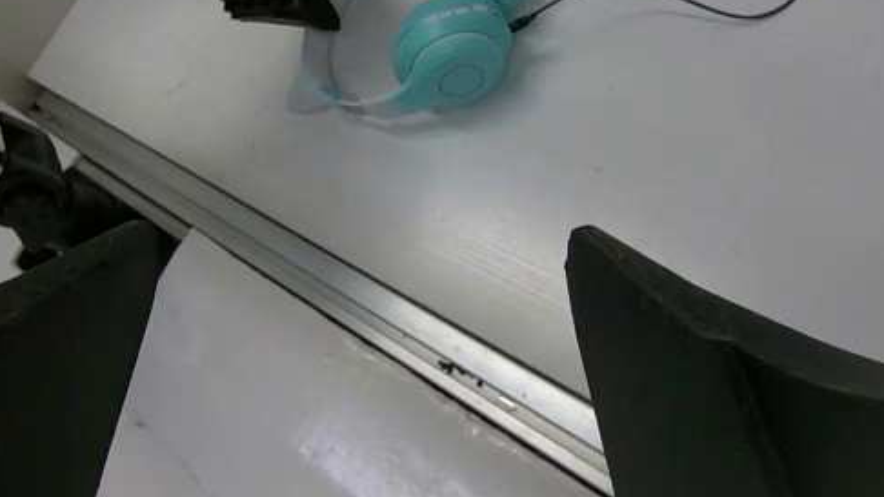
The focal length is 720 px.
If you want to line up with the headphones at pixel (453,20), is it a left or a right move?
right
gripper pushed 700 millimetres where it points... still short of the headphones at pixel (453,20)? (Y/N)
N
